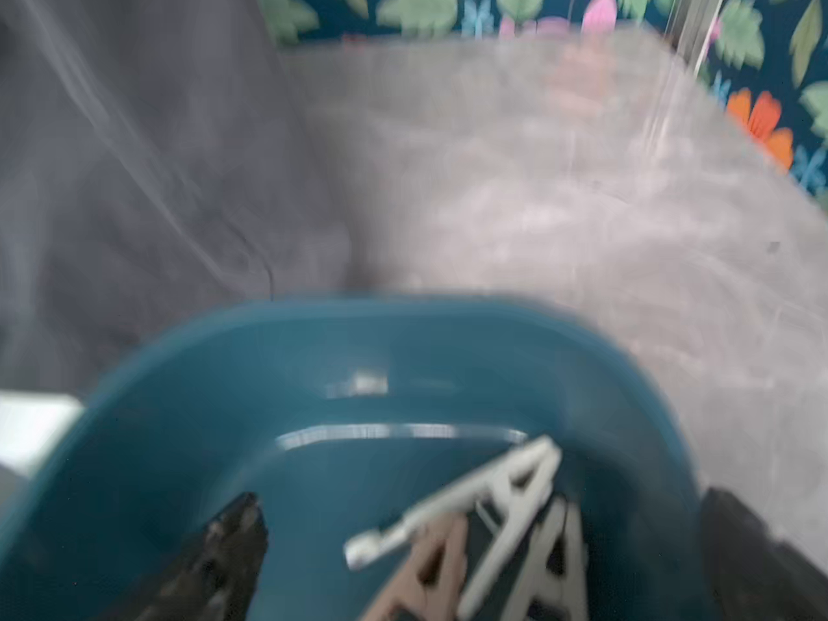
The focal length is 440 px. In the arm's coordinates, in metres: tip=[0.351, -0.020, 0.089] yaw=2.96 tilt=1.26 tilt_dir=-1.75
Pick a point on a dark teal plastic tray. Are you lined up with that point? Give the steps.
Dark teal plastic tray: pixel (368, 319)
Where the gripper would land if lowered straight down: (476, 589)
Gap right in the image ≈ -0.035 m
Gap up in the image ≈ 0.057 m
Image right, in the arm's axes = (cos(yaw), sin(yaw)) = (cos(2.96), sin(2.96)) = (-0.984, 0.181)
Image up, in the arm's axes = (-sin(yaw), cos(yaw)) = (-0.181, -0.984)
Move = gap right × image right + gap up × image up = -0.035 × (-0.984, 0.181) + 0.057 × (-0.181, -0.984) = (0.024, -0.062) m
Goal = tip + move = (0.351, -0.020) + (0.024, -0.062) = (0.375, -0.082) m
Length of the move = √(0.024² + (-0.062)²) = 0.066 m
Lined up (within 0.02 m)? 0.066 ≥ 0.02, so no
